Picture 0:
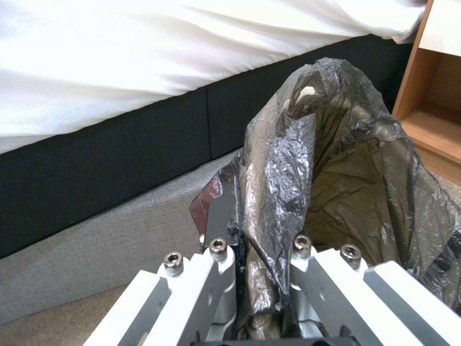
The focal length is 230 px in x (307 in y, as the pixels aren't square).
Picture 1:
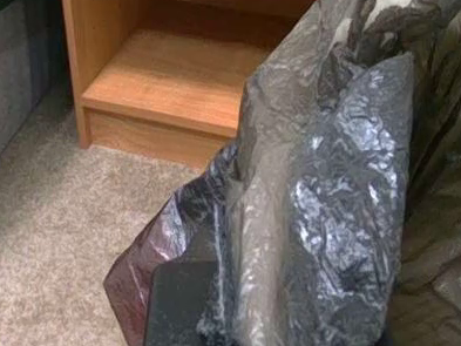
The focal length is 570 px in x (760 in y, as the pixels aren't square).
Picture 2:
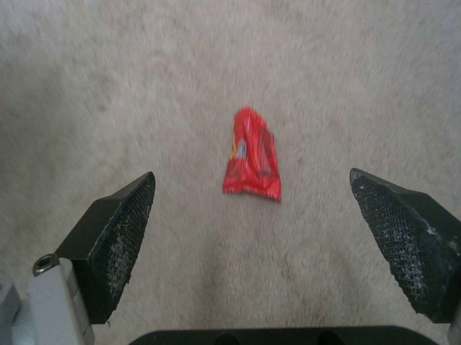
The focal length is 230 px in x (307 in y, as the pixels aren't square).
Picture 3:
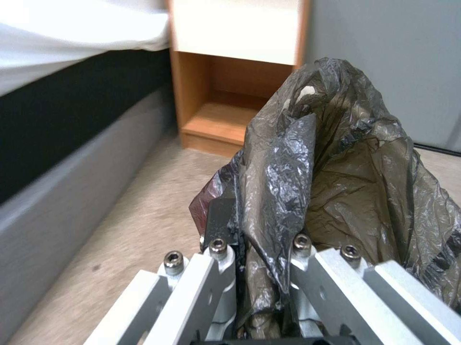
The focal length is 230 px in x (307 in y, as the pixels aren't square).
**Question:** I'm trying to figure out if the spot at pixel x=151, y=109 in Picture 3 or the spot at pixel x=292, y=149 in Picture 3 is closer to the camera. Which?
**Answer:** The spot at pixel x=292, y=149 in Picture 3

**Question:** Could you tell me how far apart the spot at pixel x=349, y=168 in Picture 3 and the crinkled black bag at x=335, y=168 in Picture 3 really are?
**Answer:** 0.011 metres

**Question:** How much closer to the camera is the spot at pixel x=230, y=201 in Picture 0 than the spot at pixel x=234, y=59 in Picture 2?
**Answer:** 0.147 metres

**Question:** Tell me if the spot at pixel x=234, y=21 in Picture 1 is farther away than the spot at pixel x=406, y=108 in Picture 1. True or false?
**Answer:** True

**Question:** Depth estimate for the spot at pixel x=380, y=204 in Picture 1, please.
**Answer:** 0.120 metres

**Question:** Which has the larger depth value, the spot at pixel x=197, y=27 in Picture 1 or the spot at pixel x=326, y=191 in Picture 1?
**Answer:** The spot at pixel x=197, y=27 in Picture 1

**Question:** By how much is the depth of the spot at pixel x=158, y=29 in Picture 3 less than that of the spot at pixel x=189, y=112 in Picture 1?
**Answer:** 0.170 metres

